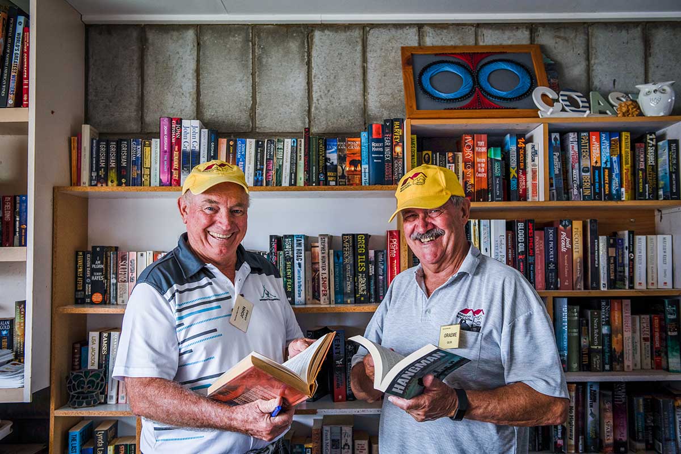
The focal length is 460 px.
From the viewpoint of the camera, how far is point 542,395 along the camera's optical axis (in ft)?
4.49

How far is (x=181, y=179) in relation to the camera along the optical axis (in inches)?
89.7

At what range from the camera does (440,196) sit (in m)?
1.55

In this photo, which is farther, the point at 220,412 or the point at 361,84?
the point at 361,84

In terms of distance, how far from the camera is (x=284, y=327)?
177cm

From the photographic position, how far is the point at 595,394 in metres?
2.23

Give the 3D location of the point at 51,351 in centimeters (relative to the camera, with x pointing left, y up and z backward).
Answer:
(134, -58, -215)

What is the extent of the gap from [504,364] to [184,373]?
1.01 metres

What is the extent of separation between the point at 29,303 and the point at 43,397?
71cm

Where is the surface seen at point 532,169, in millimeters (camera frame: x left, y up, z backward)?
(-939, 280, -2271)

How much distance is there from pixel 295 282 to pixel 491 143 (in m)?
1.28

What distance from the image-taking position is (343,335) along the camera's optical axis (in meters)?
2.29

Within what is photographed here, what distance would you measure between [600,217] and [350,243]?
1.36 metres

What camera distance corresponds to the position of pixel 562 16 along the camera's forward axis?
2.54 metres

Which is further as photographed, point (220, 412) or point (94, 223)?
point (94, 223)

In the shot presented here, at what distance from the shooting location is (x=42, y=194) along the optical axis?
6.88 feet

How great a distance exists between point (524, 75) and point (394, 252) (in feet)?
3.77

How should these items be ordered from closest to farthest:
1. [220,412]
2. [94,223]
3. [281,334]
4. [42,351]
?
[220,412], [281,334], [42,351], [94,223]

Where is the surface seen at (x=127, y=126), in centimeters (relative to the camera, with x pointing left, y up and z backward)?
(117, 55, -254)

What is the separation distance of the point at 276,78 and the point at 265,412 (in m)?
1.88

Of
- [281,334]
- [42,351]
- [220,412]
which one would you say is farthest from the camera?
[42,351]

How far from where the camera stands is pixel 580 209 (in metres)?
2.44
